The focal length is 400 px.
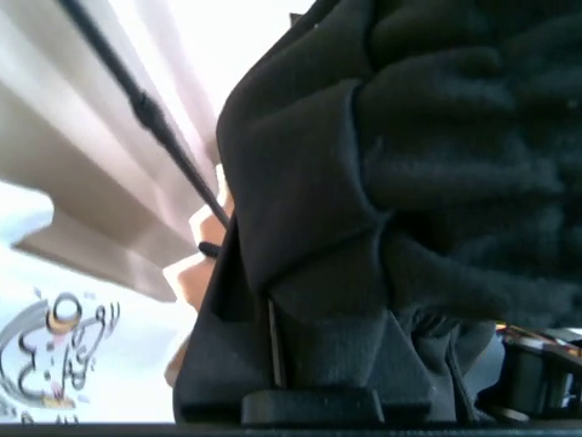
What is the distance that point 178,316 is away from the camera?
81.2 centimetres

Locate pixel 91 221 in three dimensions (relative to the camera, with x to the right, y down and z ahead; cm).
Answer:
(-45.5, 0.7, 87.0)

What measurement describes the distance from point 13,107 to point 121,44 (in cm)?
28.7

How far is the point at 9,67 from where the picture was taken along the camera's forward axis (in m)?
0.52

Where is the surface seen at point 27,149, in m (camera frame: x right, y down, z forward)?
(-0.432, -0.113, 0.612)

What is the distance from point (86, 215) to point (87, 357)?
37.9cm

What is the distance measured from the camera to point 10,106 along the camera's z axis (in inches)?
21.19

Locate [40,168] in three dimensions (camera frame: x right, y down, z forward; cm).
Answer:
(-43.8, -8.8, 65.7)

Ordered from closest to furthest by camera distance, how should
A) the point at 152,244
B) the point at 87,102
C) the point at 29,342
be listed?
the point at 29,342 < the point at 87,102 < the point at 152,244

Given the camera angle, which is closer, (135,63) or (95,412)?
(95,412)

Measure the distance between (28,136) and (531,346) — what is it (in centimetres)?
106.8

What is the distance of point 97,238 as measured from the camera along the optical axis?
0.91m

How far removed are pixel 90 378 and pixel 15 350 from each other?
0.548 ft

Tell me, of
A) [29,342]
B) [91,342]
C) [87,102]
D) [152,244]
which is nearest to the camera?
[29,342]

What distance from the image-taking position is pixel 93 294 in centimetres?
54.4

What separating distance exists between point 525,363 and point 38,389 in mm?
924

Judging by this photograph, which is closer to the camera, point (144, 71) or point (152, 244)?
point (144, 71)

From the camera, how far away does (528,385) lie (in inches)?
34.73

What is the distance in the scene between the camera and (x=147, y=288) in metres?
1.12

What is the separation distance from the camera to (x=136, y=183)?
91.0 centimetres

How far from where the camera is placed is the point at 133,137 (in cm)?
91.5

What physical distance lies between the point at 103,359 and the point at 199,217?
81.2 centimetres

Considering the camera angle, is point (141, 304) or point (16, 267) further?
point (141, 304)
